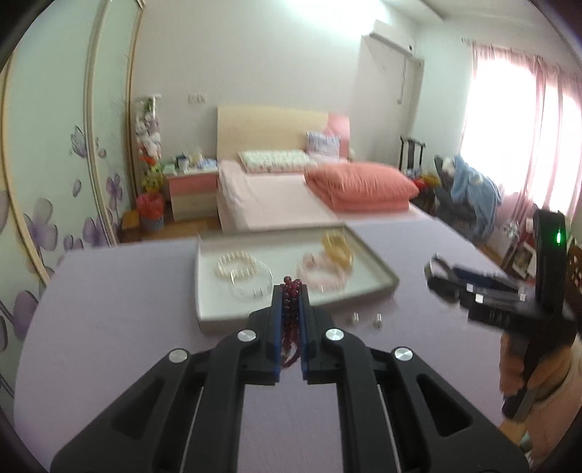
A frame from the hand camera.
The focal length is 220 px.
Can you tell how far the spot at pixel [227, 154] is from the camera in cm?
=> 200.8
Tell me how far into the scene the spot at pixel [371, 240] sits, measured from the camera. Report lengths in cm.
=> 52.2
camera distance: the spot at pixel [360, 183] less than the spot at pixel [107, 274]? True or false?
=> False.
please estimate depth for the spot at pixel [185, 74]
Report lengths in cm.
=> 148.5
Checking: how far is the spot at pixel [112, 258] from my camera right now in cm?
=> 35.5
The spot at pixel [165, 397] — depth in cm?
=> 4.2
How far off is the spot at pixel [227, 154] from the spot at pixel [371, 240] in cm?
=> 187.7
